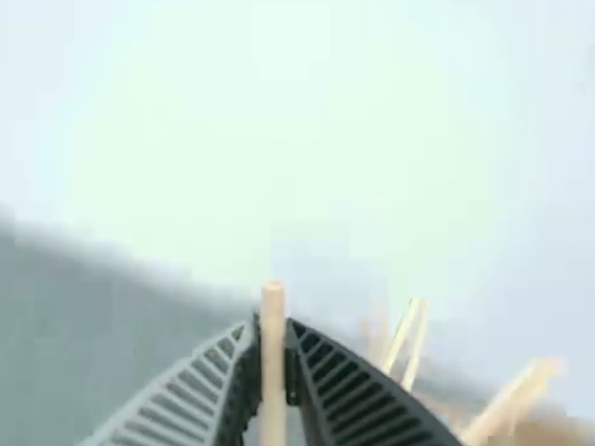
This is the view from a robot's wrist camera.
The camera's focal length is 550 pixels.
distance from camera to the spot at column 499, row 160 (mm): 432
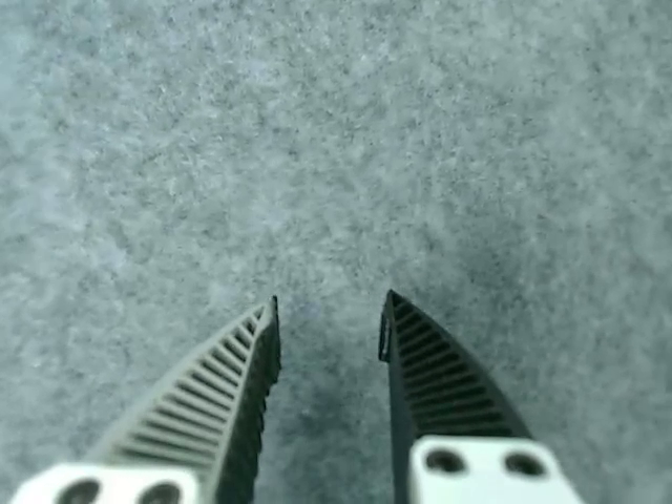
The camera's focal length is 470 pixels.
distance from camera to the spot at column 59, row 160 (mm): 129
